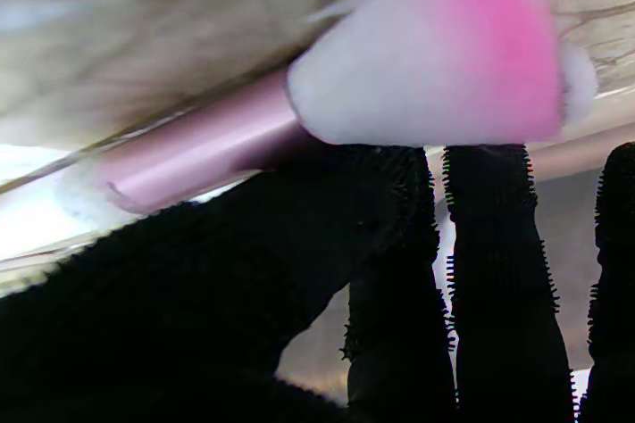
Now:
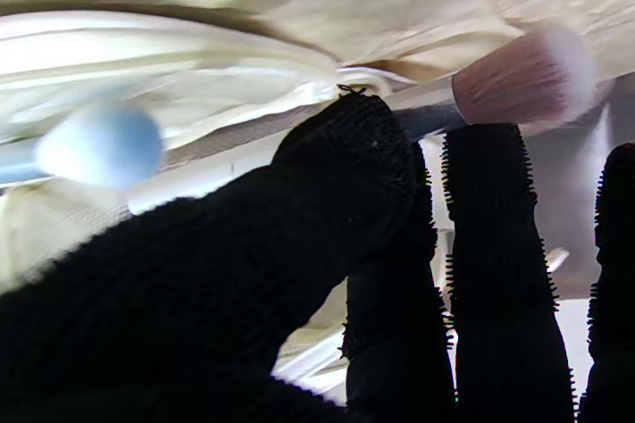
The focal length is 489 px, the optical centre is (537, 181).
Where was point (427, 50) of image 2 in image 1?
hidden
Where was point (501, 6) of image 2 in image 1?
hidden
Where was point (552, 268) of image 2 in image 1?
hidden
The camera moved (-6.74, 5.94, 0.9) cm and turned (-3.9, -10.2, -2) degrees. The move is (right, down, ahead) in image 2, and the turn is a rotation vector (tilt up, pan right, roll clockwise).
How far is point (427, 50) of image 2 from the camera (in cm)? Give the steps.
Same point in image 1: hidden, so can't triangulate
Depth ≈ 23.4 cm
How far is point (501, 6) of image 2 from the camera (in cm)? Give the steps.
Same point in image 1: hidden, so can't triangulate
Depth ≈ 19.8 cm
